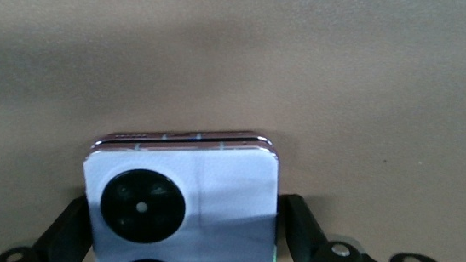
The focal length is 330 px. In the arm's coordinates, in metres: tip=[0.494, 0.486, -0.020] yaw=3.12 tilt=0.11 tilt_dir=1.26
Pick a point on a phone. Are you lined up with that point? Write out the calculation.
Phone: at (183, 202)
Where the gripper would land: (189, 202)
Offset right in the image ≈ 0.001 m
Offset up in the image ≈ 0.025 m
Image right, in the arm's axes = (cos(yaw), sin(yaw)) = (cos(3.12), sin(3.12)) = (-1.000, 0.022)
Image up, in the arm's axes = (-sin(yaw), cos(yaw)) = (-0.022, -1.000)
Move = offset right * image right + offset up * image up = 0.001 * (-1.000, 0.022) + 0.025 * (-0.022, -1.000) = (-0.002, -0.025) m
Goal = tip + move = (0.494, 0.486) + (-0.002, -0.025) = (0.492, 0.461) m
Length of the move = sqrt((-0.002)^2 + (-0.025)^2) = 0.025 m
Lined up (within 0.02 m)? 0.025 >= 0.02, so no
